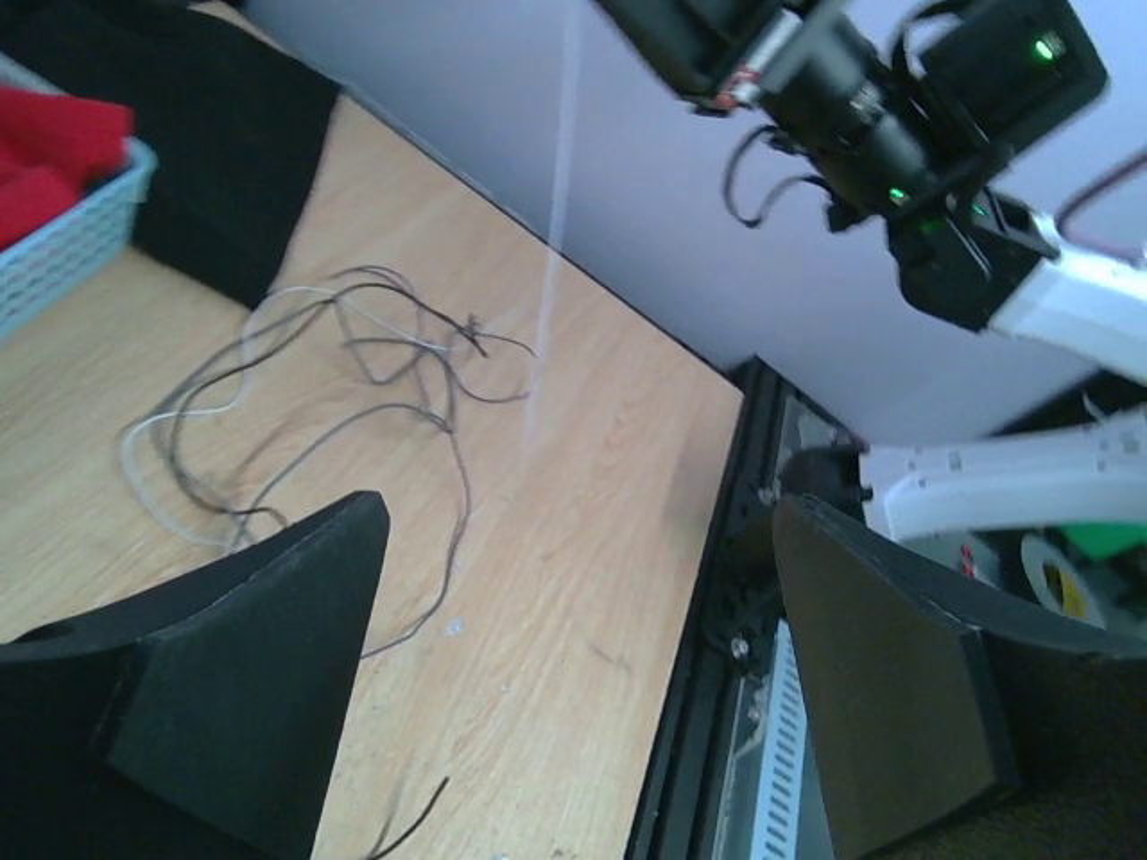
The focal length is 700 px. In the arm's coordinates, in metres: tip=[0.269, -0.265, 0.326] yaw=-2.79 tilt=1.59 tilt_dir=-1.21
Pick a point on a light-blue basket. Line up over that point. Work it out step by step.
Light-blue basket: at (68, 249)
Spot straight below the gripper: (275, 823)
Error right in the picture ≈ -0.210 m
Error up in the picture ≈ 0.279 m
Picture right, in the arm's axes = (cos(yaw), sin(yaw)) = (cos(-2.79), sin(-2.79)) = (-0.939, -0.344)
Picture up, in the arm's axes = (-sin(yaw), cos(yaw)) = (0.344, -0.939)
Move = error right × picture right + error up × picture up = -0.210 × (-0.939, -0.344) + 0.279 × (0.344, -0.939) = (0.293, -0.190) m
New position = tip + move = (0.269, -0.265) + (0.293, -0.190) = (0.562, -0.455) m
Length of the move = √(0.293² + (-0.190)²) = 0.349 m
Lined up already (within 0.02 m)? 0.349 ≥ 0.02, so no
